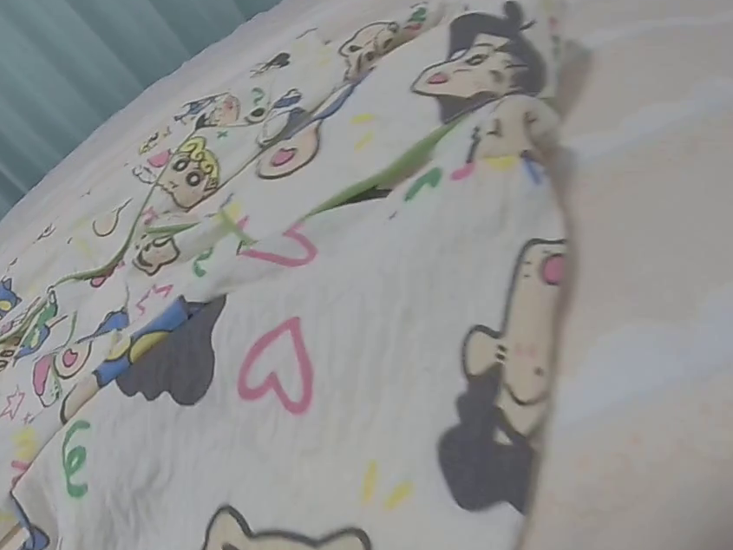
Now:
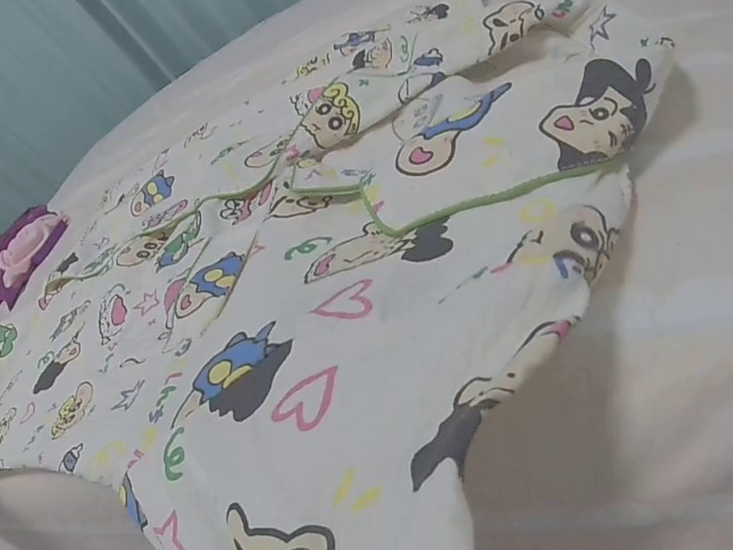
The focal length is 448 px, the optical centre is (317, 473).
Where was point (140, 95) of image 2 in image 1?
out of view
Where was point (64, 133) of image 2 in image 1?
out of view
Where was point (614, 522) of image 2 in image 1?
out of view
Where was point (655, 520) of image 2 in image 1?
out of view
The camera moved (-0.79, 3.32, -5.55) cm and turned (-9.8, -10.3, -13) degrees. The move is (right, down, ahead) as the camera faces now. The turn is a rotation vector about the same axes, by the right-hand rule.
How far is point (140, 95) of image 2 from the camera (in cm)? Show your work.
Same point in image 1: out of view, so can't triangulate
Estimated depth ≈ 140.8 cm
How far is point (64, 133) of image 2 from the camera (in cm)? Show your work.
Same point in image 1: out of view, so can't triangulate
Estimated depth ≈ 154.4 cm
